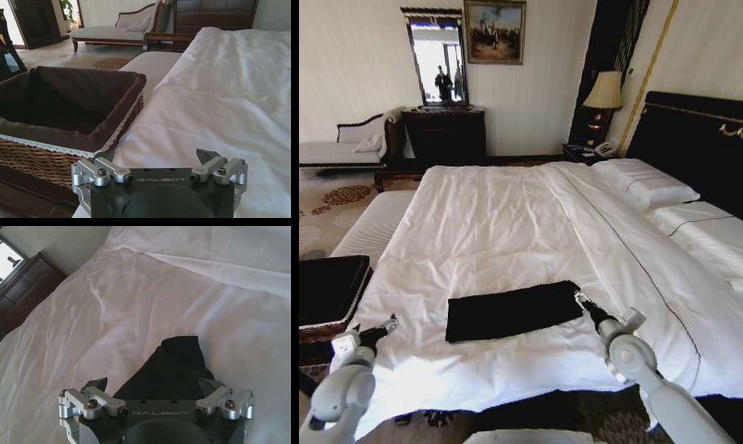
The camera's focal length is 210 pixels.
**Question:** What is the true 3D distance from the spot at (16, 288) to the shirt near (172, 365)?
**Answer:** 116.9 inches.

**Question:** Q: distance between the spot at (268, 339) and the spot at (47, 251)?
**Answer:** 133.4 inches.

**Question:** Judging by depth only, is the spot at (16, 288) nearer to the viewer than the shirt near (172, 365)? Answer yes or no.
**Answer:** No.

